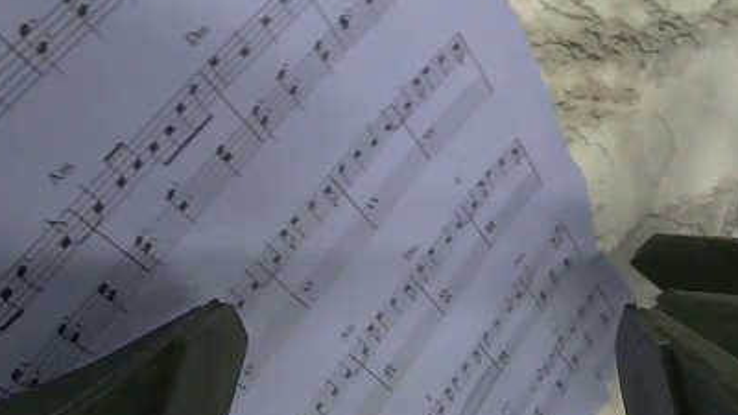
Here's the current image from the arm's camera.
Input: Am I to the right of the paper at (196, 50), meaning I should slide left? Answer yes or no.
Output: Yes
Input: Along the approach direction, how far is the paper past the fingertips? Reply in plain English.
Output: About 40 mm.
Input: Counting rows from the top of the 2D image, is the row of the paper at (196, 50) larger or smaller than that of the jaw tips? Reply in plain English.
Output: The row number is smaller for the paper at (196, 50).
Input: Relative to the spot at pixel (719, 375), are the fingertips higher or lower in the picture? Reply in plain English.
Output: The fingertips are higher in the picture.
